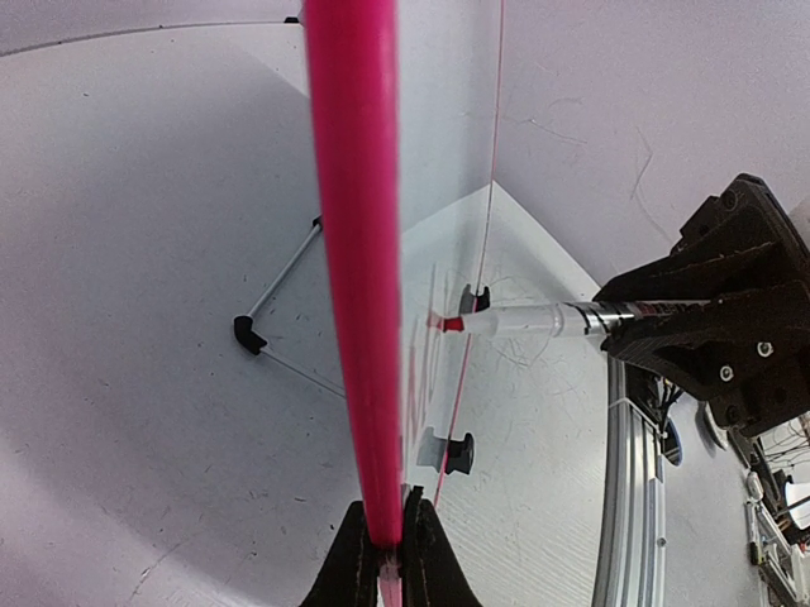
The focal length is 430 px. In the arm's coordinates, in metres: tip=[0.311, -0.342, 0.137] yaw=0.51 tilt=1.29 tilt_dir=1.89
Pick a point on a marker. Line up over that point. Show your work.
Marker: pixel (575, 319)
Going straight down, the gripper lands at: (246, 566)
Error right in the picture ~ 0.040 m
Error up in the picture ~ 0.053 m
Picture right, in the arm's axes = (cos(yaw), sin(yaw)) = (cos(0.51), sin(0.51)) = (0.873, 0.488)
Picture up, in the arm's axes = (-sin(yaw), cos(yaw)) = (-0.488, 0.873)
Move = error right * picture right + error up * picture up = 0.040 * (0.873, 0.488) + 0.053 * (-0.488, 0.873) = (0.009, 0.066) m
Goal = tip + move = (0.311, -0.342) + (0.009, 0.066) = (0.320, -0.276) m
Distance to move = sqrt(0.009**2 + 0.066**2) = 0.067 m
Lined up before moving (within 0.02 m)? 0.067 >= 0.02, so no
